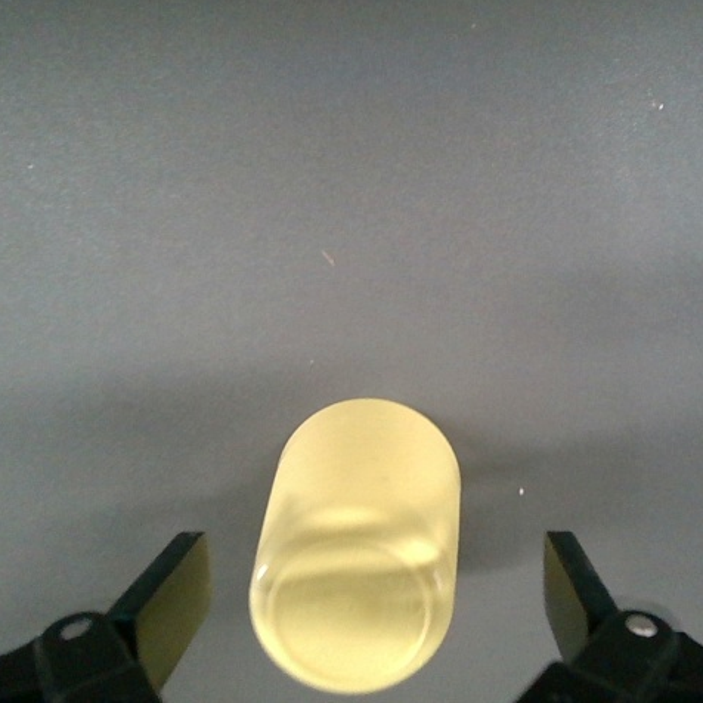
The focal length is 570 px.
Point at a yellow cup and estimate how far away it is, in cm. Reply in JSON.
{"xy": [350, 598], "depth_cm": 15.4}
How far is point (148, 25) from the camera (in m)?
0.204
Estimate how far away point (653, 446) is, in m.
0.238
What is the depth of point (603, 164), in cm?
21.7
